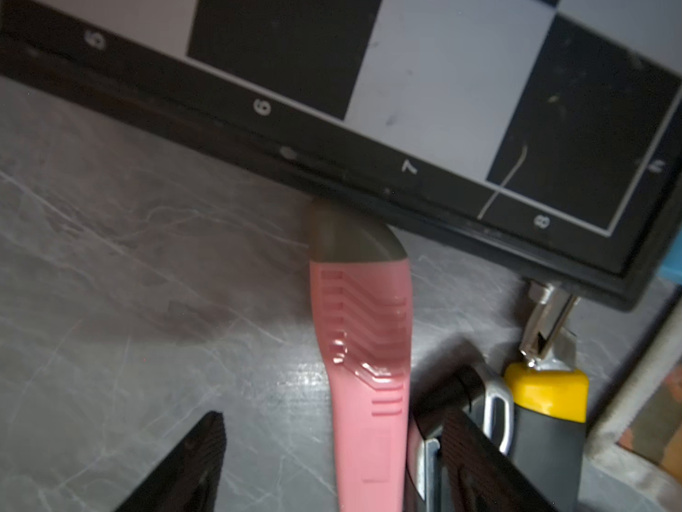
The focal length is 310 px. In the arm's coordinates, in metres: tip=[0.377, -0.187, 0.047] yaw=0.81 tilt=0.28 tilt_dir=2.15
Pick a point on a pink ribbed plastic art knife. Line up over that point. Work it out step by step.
Pink ribbed plastic art knife: at (359, 269)
Where the gripper would land: (335, 391)
Offset right in the picture ~ 0.008 m
Offset up in the picture ~ 0.044 m
Picture right, in the arm's axes = (cos(yaw), sin(yaw)) = (cos(0.81), sin(0.81)) = (0.689, 0.724)
Picture up, in the arm's axes = (-sin(yaw), cos(yaw)) = (-0.724, 0.689)
Move = offset right * picture right + offset up * picture up = 0.008 * (0.689, 0.724) + 0.044 * (-0.724, 0.689) = (-0.026, 0.036) m
New position = tip + move = (0.377, -0.187) + (-0.026, 0.036) = (0.351, -0.151) m
Distance to move = sqrt((-0.026)**2 + 0.036**2) = 0.044 m
Lined up to begin with (within 0.02 m)? 0.044 >= 0.02, so no
